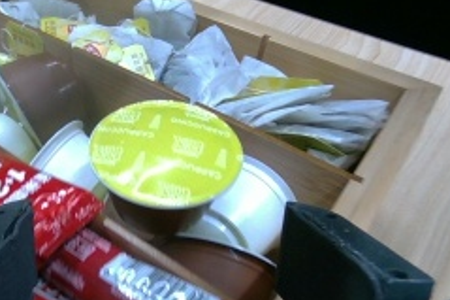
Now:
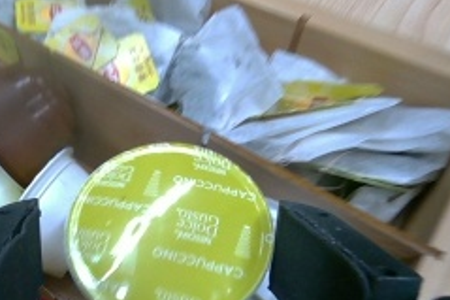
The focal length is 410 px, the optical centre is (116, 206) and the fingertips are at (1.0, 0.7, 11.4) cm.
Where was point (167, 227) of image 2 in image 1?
[166, 146]
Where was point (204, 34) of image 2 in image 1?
[191, 46]
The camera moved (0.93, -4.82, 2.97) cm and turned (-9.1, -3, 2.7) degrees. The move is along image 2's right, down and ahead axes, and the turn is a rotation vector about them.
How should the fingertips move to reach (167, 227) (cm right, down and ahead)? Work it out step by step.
Match in image 1: (166, 146)
Lens distortion: small
Without the rotation = (166, 146) rotated by (9.1, 3, -2.7) degrees = (186, 74)
Disparity in y = 74 − 227 = -153 px
Pixels from centre = 74 − 206 = -132 px
Depth = (focal length × move down − pixels from centre × move ahead) / disparity = (410 × (-4.82) − (-132) × 2.97) / (-153) = (-1976.2 − (-392.04)) / (-153) = -1584.16 / (-153) = 10.4 cm
Right of the camera = (x − centre x) × depth / focal length = (167 − 116) × 10.4 / 410 = 1.3 cm
Down from the camera = (y − centre y) × depth / focal length = (227 − 206) × 10.4 / 410 = 0.5 cm
From the fingertips = (right, down, depth) − fingertips = (1.3, 0.5, 10.4) − (1.0, 0.7, 11.4) = (0.3, -0.2, -1.0) cm
Is that point where the fingertips would close? yes
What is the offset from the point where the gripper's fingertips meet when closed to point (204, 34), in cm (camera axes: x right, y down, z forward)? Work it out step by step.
Match in image 1: (191, 46)
Lens distortion: small
Without the rotation = (191, 46) rotated by (9.1, 3, -2.7) degrees = (211, -41)
Disparity in y = -41 − 34 = -75 px
Pixels from centre = -41 − 206 = -247 px
Depth = (focal length × move down − pixels from centre × move ahead) / disparity = (410 × (-4.82) − (-247) × 2.97) / (-75) = (-1976.2 − (-733.59)) / (-75) = -1242.61 / (-75) = 16.6 cm
Right of the camera = (x − centre x) × depth / focal length = (204 − 116) × 16.6 / 410 = 3.6 cm
Down from the camera = (y − centre y) × depth / focal length = (34 − 206) × 16.6 / 410 = -7.0 cm
From the fingertips = (right, down, depth) − fingertips = (3.6, -7.0, 16.6) − (1.0, 0.7, 11.4) = (2.6, -7.7, 5.2) cm
Is that point where the fingertips would close? no
